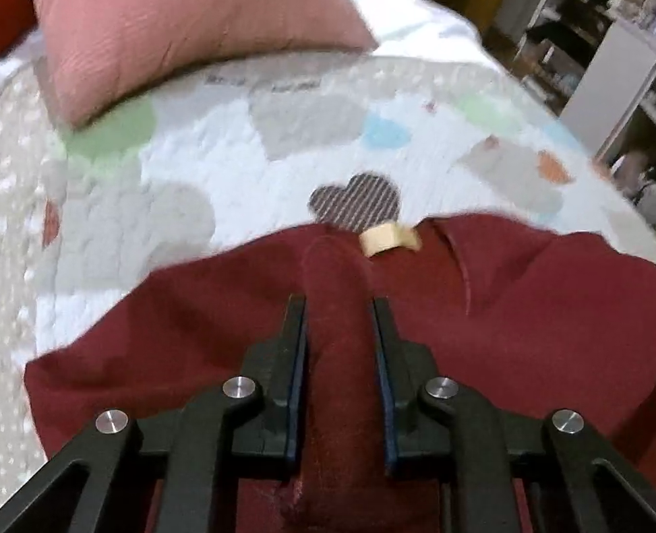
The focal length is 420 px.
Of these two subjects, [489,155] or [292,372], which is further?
[489,155]

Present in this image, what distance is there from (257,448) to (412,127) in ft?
1.283

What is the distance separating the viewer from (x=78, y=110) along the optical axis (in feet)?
0.852

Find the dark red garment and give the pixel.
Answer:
(543, 330)

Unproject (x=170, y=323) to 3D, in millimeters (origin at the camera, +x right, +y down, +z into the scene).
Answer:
(-83, 32, 209)

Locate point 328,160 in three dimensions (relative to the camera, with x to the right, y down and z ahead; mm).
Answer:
(0, -90, 343)

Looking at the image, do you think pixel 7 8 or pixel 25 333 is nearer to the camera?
pixel 25 333

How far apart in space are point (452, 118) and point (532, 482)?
0.441 metres

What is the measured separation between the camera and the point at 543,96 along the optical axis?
1935 mm

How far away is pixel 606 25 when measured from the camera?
140.6 centimetres

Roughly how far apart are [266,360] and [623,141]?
6.119 feet

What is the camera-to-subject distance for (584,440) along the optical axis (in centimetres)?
6.2

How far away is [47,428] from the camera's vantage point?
0.147 meters

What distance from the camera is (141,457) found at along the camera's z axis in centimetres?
6.7

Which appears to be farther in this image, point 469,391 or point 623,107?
point 623,107

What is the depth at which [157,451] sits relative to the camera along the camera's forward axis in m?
0.068

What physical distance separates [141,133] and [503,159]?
357 mm

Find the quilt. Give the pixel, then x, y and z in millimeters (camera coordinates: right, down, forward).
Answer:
[206, 148], at (-99, -93, 315)

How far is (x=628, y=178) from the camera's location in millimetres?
1342
